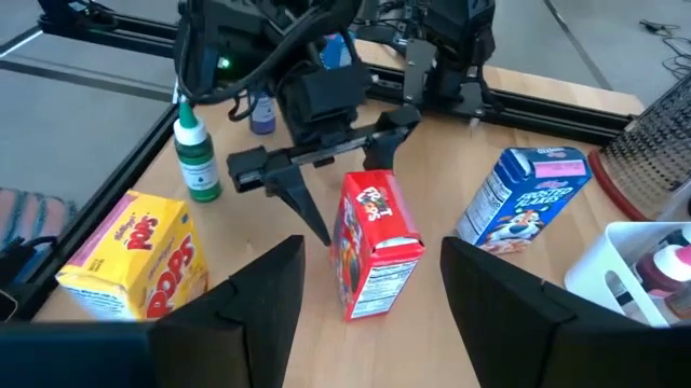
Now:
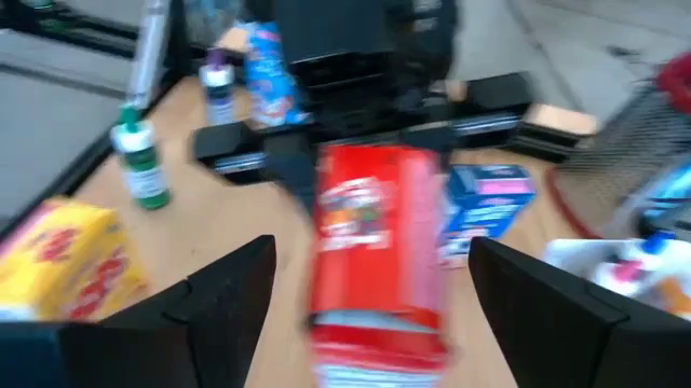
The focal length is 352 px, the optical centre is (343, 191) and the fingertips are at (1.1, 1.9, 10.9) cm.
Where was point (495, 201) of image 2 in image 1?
[551, 183]
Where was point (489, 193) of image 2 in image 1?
[546, 176]
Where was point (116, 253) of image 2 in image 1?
[185, 242]
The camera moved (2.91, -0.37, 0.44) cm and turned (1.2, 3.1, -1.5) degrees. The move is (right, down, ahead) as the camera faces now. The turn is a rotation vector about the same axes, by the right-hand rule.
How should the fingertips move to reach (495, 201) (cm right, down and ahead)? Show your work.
Match in image 1: (551, 183)
Lens distortion: small
Corrected for the turn = (551, 183) rotated by (-1.2, -3.1, 1.5) degrees = (526, 196)
Parallax in x = 526 - 495 = 31 px
Pixels from centre = 526 - 343 = 183 px
Depth = (focal length · move right - pixels from centre · move ahead) / parallax = (352 · 2.91 - 183 · 0.44) / 31 = (1024.32 - 80.52) / 31 = 943.8 / 31 = 30.4 cm
Right of the camera = (x - centre x) · depth / focal length = (495 - 343) · 30.4 / 352 = 13.1 cm
Down from the camera = (y - centre y) · depth / focal length = (201 - 191) · 30.4 / 352 = 0.9 cm
Offset = (right, down, depth) - fingertips = (13.1, 0.9, 30.4) - (1.1, 1.9, 10.9) = (12.0, -1.0, 19.5) cm
Would closing now pinch that exact spot? no
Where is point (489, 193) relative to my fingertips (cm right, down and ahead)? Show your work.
Match in image 1: (546, 176)
Lens distortion: small
Corrected for the turn = (546, 176) rotated by (-1.2, -3.1, 1.5) degrees = (521, 189)
Parallax in x = 521 - 489 = 32 px
Pixels from centre = 521 - 343 = 178 px
Depth = (focal length · move right - pixels from centre · move ahead) / parallax = (352 · 2.91 - 178 · 0.44) / 32 = (1024.32 - 78.32) / 32 = 946 / 32 = 29.6 cm
Right of the camera = (x - centre x) · depth / focal length = (489 - 343) · 29.6 / 352 = 12.3 cm
Down from the camera = (y - centre y) · depth / focal length = (193 - 191) · 29.6 / 352 = 0.2 cm
Offset = (right, down, depth) - fingertips = (12.3, 0.2, 29.6) - (1.1, 1.9, 10.9) = (11.2, -1.7, 18.7) cm
Would closing now pinch that exact spot? no
